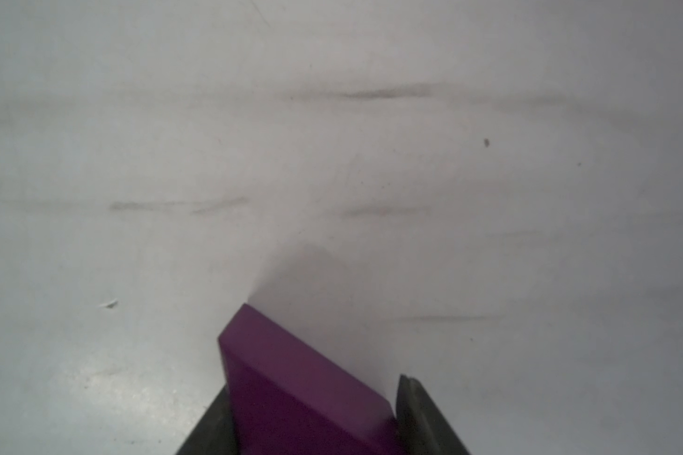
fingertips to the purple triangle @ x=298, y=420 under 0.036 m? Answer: Yes
